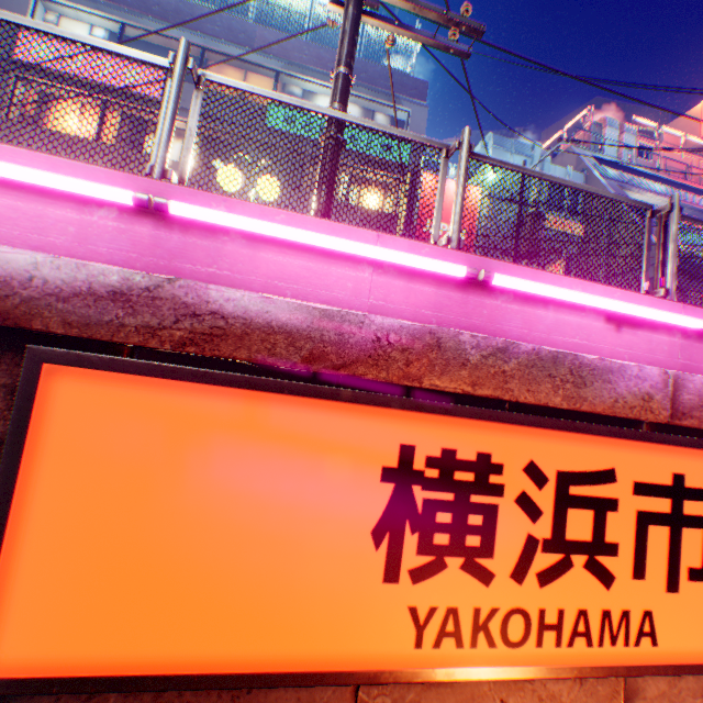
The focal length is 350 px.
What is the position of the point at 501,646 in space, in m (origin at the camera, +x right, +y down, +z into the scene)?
(0.95, 1.87, 2.23)

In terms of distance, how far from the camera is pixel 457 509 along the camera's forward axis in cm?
222

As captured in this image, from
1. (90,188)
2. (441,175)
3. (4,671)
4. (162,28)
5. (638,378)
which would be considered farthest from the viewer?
(162,28)

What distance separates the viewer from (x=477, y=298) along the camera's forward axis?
2.87 meters

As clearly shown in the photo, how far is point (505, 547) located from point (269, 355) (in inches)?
76.6

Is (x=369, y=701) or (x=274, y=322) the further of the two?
(x=369, y=701)

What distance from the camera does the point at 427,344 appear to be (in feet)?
7.19

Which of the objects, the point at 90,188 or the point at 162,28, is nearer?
the point at 90,188

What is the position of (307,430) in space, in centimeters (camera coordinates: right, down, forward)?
(-26, 46, 206)

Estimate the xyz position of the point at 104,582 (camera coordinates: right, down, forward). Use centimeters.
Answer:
(-126, 118, 180)

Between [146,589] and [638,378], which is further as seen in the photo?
[638,378]

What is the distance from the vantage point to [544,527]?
2346mm

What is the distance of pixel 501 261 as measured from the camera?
2.94 metres

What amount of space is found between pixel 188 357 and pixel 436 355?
58.8 inches

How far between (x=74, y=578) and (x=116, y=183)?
2.35 m

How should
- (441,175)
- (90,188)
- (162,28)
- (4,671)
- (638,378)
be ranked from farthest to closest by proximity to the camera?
(162,28)
(441,175)
(638,378)
(90,188)
(4,671)

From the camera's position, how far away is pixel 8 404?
185cm

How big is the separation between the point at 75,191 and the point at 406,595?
3.17 m

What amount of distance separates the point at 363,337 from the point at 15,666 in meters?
2.37

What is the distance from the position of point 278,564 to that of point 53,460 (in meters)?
1.29

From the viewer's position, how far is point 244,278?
8.18 feet

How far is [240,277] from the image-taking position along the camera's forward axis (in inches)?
98.0

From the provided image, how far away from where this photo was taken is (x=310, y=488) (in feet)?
6.70
